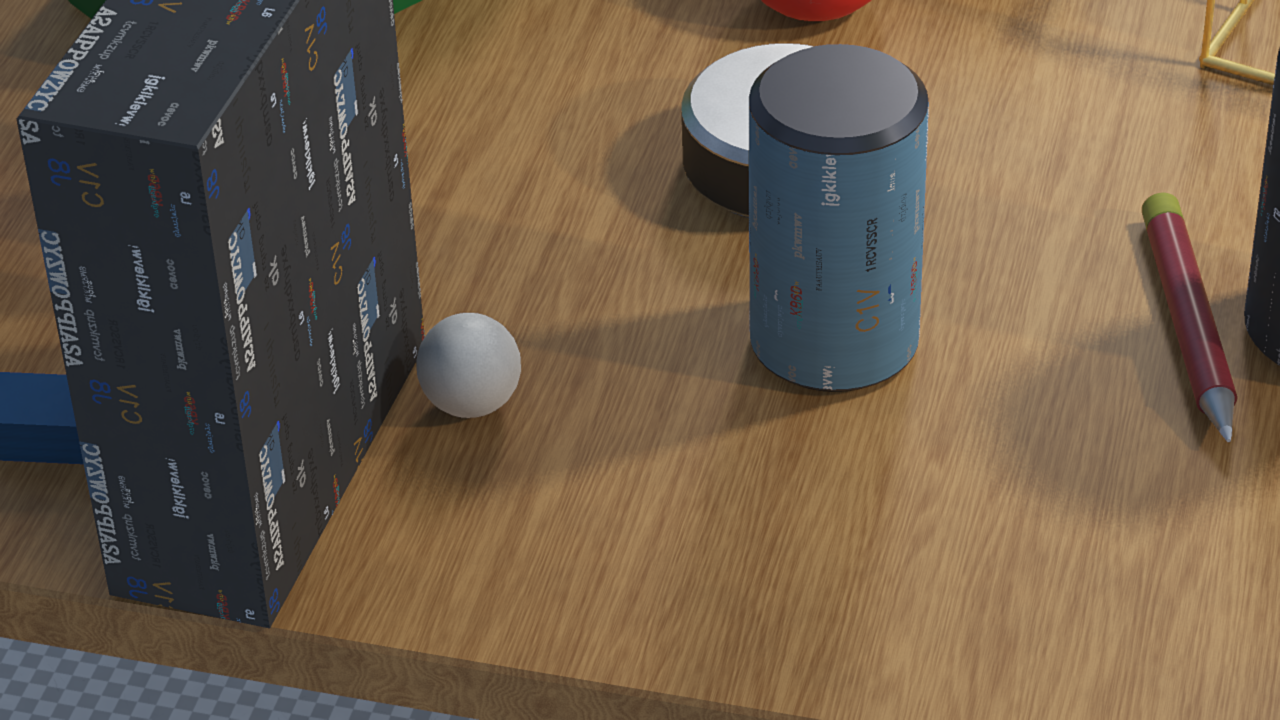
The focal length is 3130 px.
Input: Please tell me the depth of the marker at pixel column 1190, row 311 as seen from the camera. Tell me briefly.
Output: 121.3 centimeters.
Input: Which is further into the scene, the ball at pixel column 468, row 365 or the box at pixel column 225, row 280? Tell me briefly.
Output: The ball lies farther out.
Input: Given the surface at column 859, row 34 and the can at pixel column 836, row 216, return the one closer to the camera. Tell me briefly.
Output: the can at pixel column 836, row 216
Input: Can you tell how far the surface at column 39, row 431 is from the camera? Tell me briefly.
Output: Looks like 117.7 centimeters.
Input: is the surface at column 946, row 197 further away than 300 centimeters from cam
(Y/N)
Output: N.
